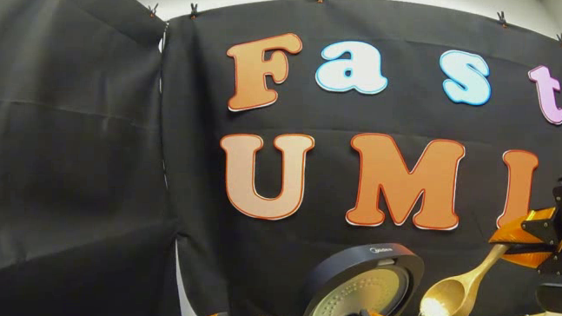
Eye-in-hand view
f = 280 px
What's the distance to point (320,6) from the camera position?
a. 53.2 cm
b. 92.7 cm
b. 92.7 cm
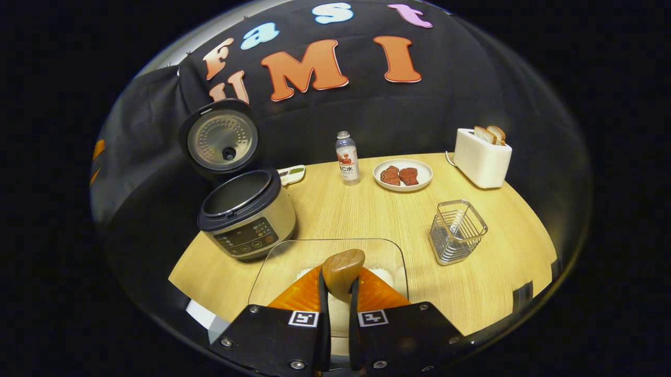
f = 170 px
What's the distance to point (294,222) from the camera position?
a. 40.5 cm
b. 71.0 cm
a. 40.5 cm
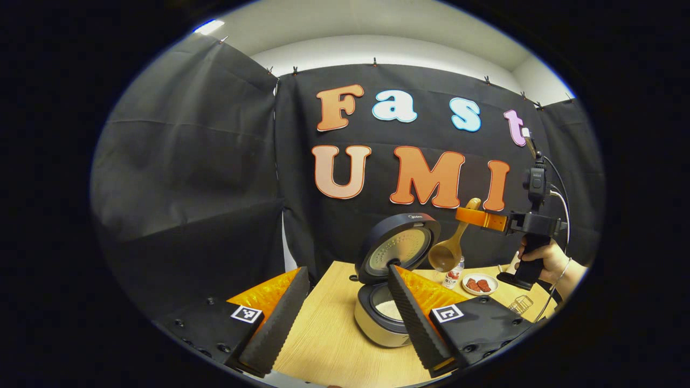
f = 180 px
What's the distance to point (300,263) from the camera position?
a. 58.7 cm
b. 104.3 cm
b. 104.3 cm
